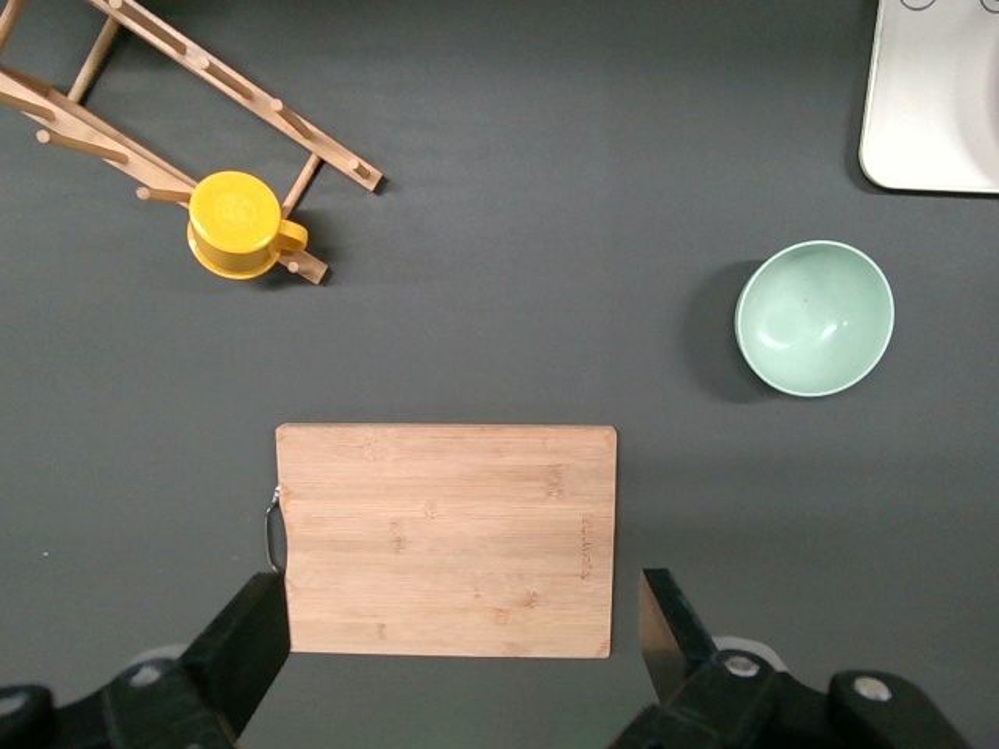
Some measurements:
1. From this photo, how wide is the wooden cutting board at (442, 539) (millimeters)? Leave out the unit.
327
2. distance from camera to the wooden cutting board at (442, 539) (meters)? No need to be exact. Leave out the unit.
0.60
